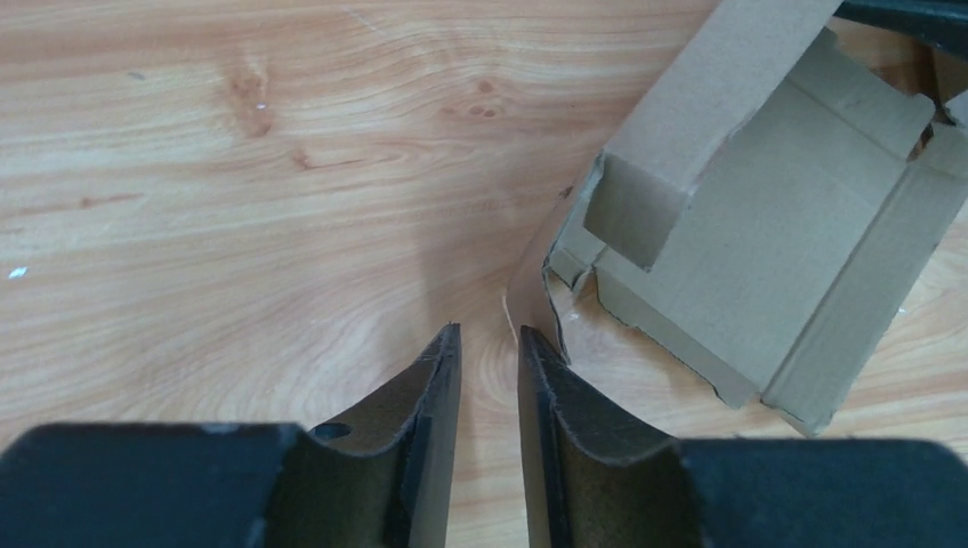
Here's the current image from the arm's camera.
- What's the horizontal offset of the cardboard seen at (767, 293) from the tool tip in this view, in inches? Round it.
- Right 5 in
